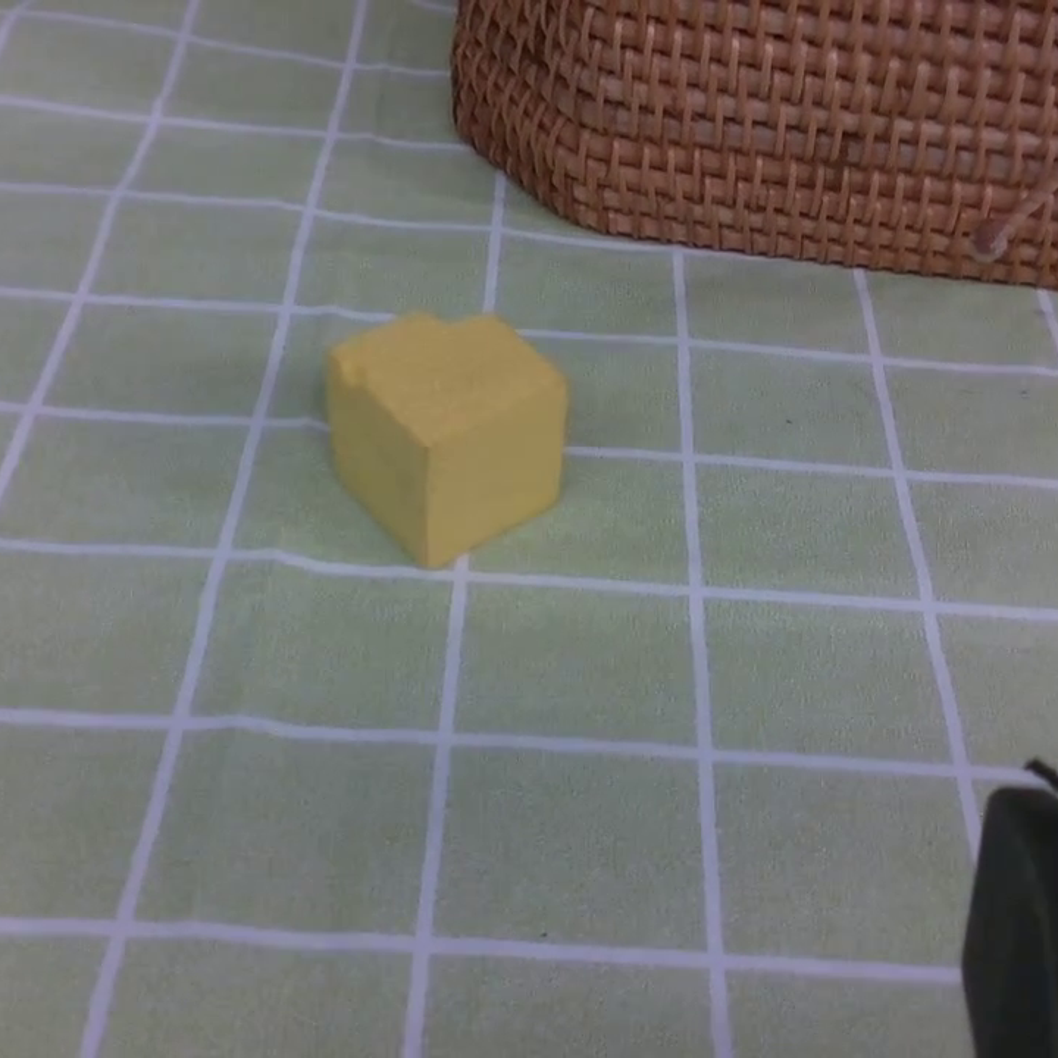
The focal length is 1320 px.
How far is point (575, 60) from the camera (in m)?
0.316
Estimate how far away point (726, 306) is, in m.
0.330
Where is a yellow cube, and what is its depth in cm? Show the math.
Location: (445, 434)
Edge pixels: (393, 322), (507, 529)
Span in pixels = √((507 - 393)² + (529 - 322)²) = 236 px
Actual span ≈ 4.7 cm
Distance from the camera = focal length × actual span / span in pixels = 1320 × 4.7 / 236 = 26.3 cm
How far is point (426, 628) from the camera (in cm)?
25.3
